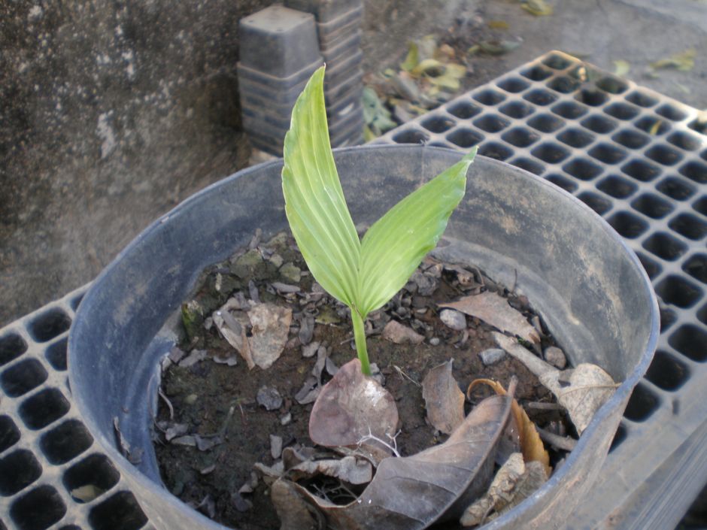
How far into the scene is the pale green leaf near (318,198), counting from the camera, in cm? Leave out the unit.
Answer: 45.7
